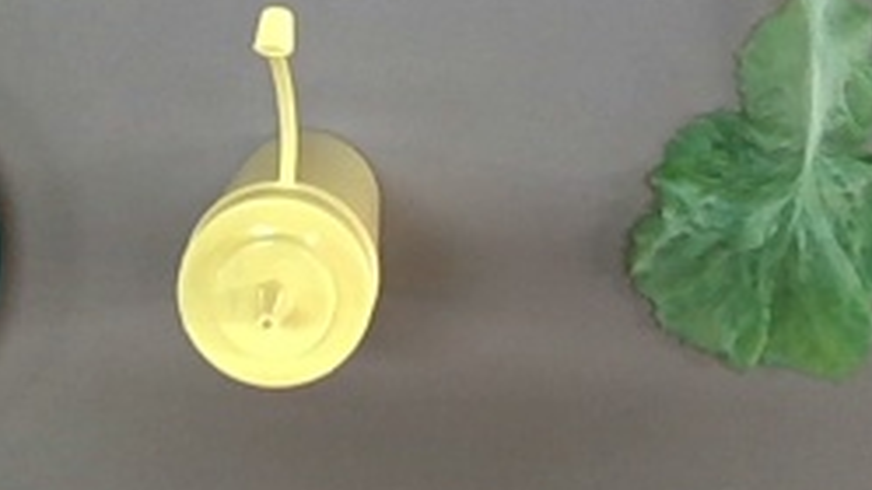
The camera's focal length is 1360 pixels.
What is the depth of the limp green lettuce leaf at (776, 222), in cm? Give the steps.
Real size ≈ 16.2 cm
Endpoints: (725, 363), (857, 5)
Size in pixels = √((857 − 725)² + (363 − 5)²) = 382 px
Depth = focal length × real size / size in pixels = 1360 × 16.2 / 382 = 57.7 cm
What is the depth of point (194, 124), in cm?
58.3
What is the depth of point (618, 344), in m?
0.59
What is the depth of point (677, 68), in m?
0.58
